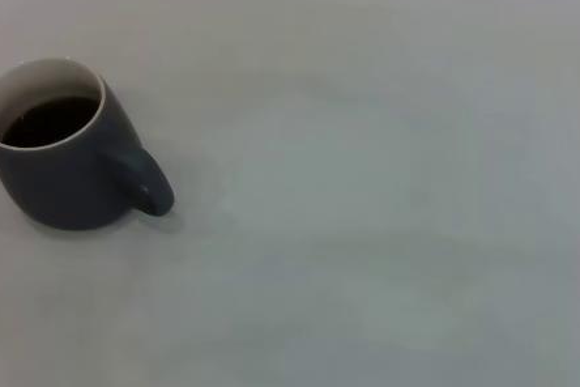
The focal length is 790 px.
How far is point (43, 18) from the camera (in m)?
0.68
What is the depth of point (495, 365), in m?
0.53
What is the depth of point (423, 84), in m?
0.65
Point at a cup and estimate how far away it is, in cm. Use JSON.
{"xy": [71, 160], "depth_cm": 50.6}
